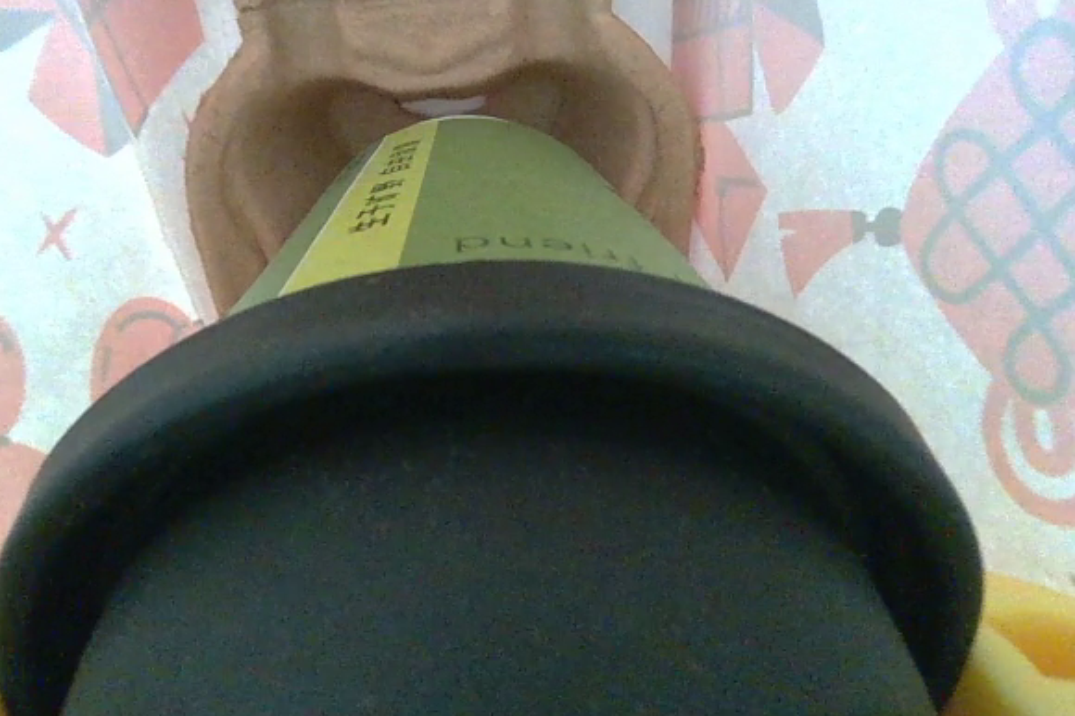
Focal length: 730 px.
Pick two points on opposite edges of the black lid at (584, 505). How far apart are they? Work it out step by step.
True span ~ 7.7 cm
Endpoints: (25, 505), (962, 505)
Span in pixels = 962 - 25 = 937 px
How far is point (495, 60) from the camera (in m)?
0.16
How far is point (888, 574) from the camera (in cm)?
7.0
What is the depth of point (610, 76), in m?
0.16
